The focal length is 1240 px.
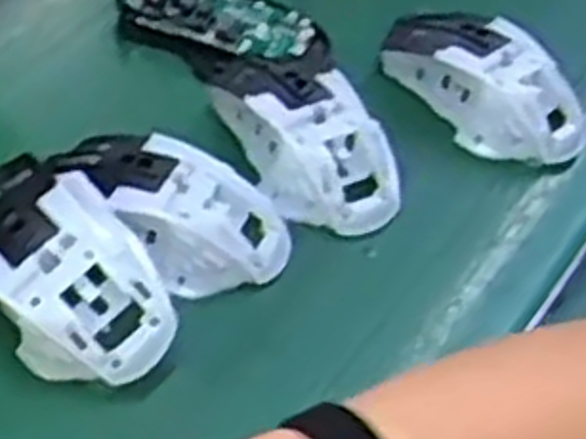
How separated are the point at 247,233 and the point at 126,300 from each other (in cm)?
8.4

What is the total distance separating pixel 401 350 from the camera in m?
0.558

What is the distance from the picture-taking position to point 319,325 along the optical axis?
0.554 m

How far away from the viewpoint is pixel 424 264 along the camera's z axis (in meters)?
0.573

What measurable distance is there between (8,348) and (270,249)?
0.120 meters

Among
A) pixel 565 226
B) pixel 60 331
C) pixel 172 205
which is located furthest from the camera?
pixel 565 226

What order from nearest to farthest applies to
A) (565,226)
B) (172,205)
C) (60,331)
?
(60,331) < (172,205) < (565,226)

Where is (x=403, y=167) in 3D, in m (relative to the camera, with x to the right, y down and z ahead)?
(0.051, -0.024, 0.585)

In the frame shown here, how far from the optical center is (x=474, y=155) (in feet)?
2.031

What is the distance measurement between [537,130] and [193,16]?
0.185 metres

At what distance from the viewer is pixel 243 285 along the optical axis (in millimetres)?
549

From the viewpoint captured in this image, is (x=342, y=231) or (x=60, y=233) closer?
(x=60, y=233)

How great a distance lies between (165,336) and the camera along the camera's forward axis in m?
0.488

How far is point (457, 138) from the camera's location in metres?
0.627

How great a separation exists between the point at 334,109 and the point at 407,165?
43 millimetres

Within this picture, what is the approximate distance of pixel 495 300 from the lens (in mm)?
575

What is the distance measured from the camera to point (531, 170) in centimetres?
61.9

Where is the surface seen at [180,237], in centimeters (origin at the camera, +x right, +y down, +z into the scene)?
(-4.8, 0.8, 52.9)

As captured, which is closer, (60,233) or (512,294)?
(60,233)

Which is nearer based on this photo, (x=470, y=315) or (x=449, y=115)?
(x=470, y=315)

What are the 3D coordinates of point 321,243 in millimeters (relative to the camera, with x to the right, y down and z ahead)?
(13, 11, 567)

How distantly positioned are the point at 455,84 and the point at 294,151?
103mm

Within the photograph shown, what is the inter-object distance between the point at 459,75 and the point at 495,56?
19 millimetres
